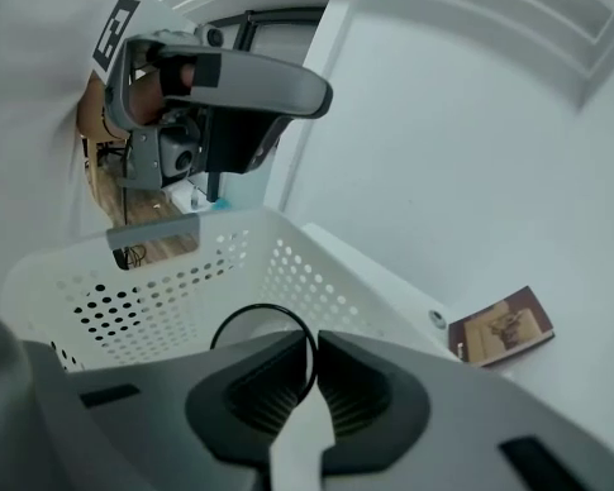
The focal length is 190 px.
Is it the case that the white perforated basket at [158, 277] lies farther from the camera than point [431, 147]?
no
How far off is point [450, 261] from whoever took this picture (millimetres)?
Point [450, 261] sits about 561 mm away.
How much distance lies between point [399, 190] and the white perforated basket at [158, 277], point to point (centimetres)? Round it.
65 cm or so.
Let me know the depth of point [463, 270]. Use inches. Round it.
It's 21 in away.
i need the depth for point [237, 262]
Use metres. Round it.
About 0.24 m from the camera.
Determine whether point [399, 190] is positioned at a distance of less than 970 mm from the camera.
yes
